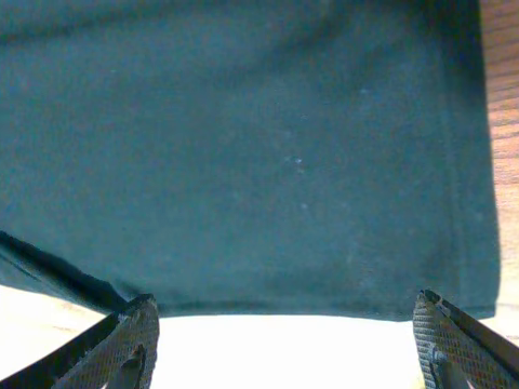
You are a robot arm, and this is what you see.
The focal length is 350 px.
Move the jaws to point at the black fabric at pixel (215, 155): how far each way? A rough figure will do.
Answer:
4 cm left and 1 cm up.
How far does the camera sit from the black fabric? A rough figure will do.
Answer:
19 cm.
